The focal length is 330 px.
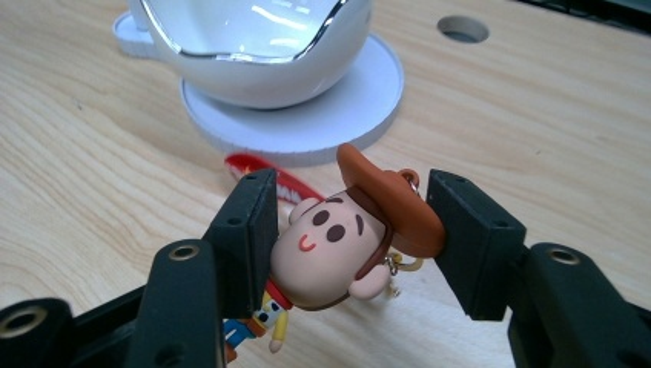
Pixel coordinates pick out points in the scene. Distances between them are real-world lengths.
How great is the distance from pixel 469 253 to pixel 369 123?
0.158 m

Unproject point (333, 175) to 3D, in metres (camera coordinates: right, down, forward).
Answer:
(0.006, -0.006, 0.216)

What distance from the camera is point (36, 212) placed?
0.644ft

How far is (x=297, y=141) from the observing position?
21.4 cm

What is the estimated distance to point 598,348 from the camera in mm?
47

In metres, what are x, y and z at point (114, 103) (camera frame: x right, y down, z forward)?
(-0.159, -0.062, 0.251)

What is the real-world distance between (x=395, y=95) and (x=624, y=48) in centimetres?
24.7

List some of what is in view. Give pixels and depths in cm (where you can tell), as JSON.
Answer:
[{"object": "bowl", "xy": [254, 52]}, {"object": "red strap", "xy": [287, 183], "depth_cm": 20.6}]

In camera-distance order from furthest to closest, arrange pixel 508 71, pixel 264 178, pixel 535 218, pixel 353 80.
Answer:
1. pixel 508 71
2. pixel 353 80
3. pixel 535 218
4. pixel 264 178

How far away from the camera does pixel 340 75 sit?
0.208 m

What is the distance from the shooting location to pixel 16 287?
0.171 m

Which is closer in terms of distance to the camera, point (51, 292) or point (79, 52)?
point (51, 292)

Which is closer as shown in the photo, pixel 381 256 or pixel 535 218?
pixel 381 256

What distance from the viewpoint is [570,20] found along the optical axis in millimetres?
337

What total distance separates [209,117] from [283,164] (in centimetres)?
6.2

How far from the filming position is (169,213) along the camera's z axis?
0.649ft

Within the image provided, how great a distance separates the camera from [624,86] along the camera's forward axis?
27.8 centimetres

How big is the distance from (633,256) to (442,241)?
7.08 inches
